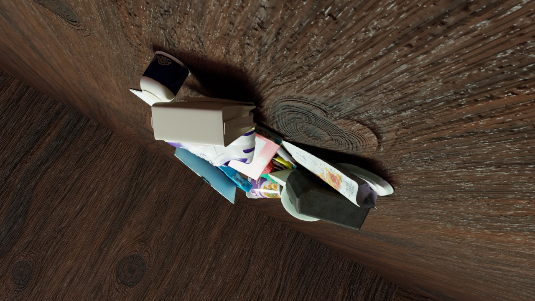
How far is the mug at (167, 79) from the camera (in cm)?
82.7
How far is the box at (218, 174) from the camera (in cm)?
109.9
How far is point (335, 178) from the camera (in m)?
0.909
